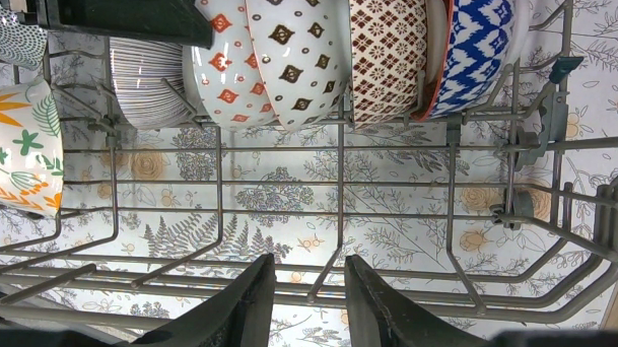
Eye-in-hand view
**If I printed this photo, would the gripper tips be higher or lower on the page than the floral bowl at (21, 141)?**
Lower

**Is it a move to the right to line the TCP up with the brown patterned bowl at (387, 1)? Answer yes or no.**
Yes

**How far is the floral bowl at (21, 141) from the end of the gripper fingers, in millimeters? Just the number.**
272

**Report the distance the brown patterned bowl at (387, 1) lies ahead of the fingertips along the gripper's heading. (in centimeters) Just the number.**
14.8

